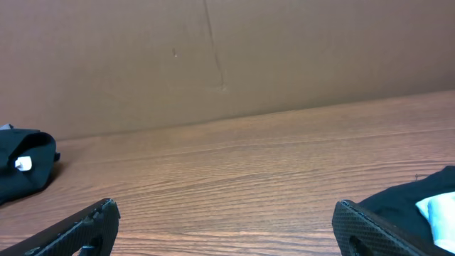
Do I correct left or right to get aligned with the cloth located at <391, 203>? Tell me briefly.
Confirmed: right.
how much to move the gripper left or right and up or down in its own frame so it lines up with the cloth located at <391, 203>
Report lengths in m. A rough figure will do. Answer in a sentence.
It's 0.21 meters to the right and 0.14 meters down in the gripper's frame.
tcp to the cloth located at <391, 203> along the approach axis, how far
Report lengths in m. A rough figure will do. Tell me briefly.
0.15 meters ahead.
